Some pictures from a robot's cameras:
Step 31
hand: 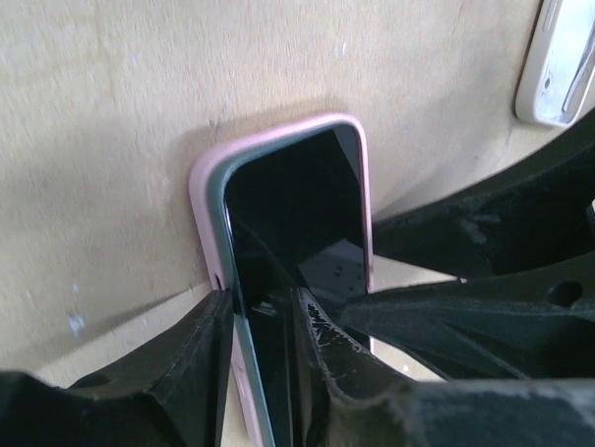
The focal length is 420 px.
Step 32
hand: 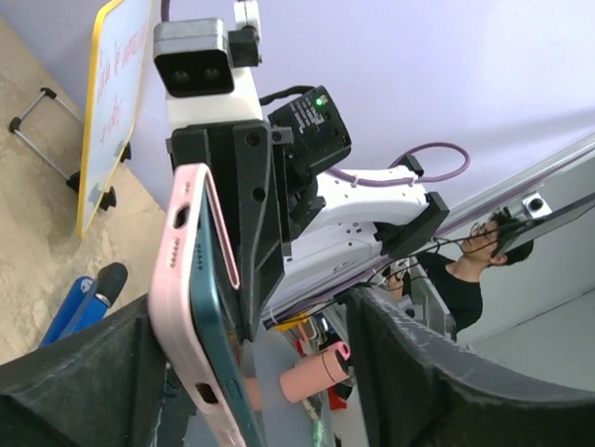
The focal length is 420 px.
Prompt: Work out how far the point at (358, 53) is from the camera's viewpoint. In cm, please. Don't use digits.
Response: Seventy-three centimetres.

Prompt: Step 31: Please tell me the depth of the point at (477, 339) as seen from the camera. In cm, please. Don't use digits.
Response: Fifteen centimetres.

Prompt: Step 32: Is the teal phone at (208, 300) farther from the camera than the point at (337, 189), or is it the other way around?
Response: The point at (337, 189).

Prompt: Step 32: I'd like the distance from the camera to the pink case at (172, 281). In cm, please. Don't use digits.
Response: Eleven centimetres.

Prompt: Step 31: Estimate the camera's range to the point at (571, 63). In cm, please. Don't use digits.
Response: Twenty-eight centimetres.

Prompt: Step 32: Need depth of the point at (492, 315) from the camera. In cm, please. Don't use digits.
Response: Three hundred twelve centimetres.

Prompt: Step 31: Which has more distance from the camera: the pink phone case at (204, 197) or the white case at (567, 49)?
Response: The white case.

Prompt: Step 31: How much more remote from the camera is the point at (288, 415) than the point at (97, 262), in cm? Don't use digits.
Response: Five centimetres.

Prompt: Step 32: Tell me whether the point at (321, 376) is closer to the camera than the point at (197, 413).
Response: Nope.

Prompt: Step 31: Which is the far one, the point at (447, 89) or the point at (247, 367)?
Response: The point at (447, 89).

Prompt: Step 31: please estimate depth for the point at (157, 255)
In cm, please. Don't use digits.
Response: Fourteen centimetres.

